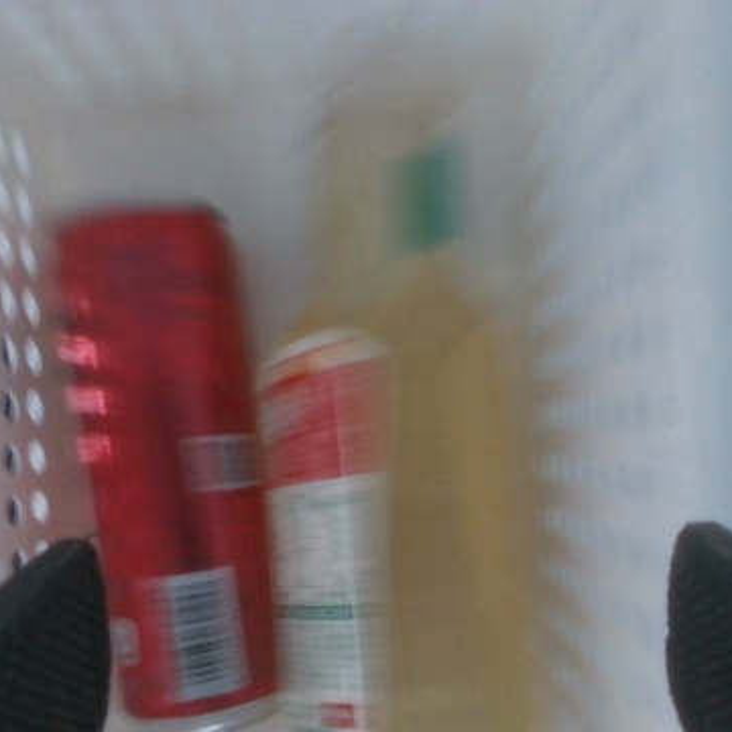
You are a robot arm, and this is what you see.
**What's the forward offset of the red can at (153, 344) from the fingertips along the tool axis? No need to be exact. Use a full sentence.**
Depth-wise, along the approach, the red can at (153, 344) lies in front of the fingers by 0.13 metres.

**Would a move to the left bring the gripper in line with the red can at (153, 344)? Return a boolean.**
True

